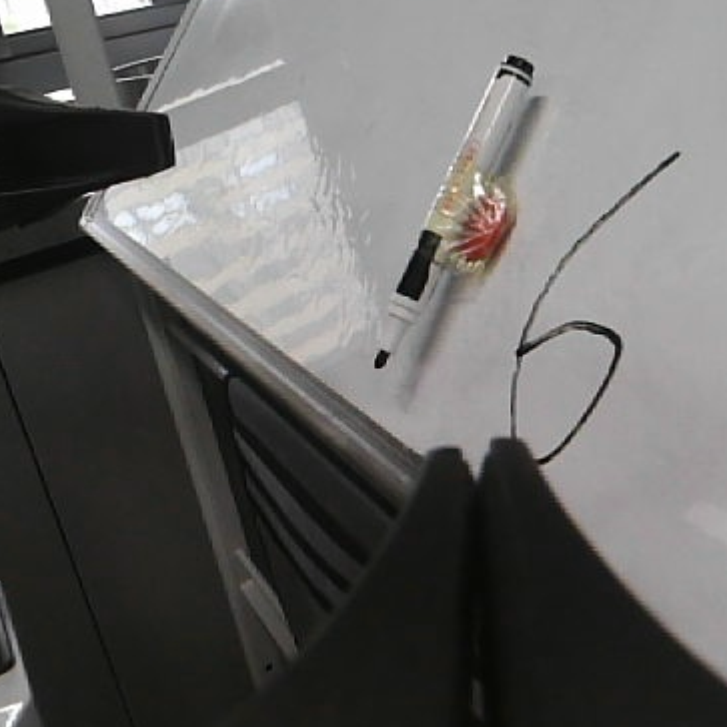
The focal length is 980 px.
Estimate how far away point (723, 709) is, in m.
0.066
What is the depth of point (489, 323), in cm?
38.2
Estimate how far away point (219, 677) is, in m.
1.225
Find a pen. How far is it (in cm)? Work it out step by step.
Position in the image: (471, 217)
Edges: (433, 205), (502, 238)
Span in the image = sqrt((502 - 433)^2 + (238 - 205)^2) = 76 px
Actual span ≈ 3.1 cm
Depth = focal length * actual span / span in the image = 980 * 3.1 / 76 = 40.0 cm
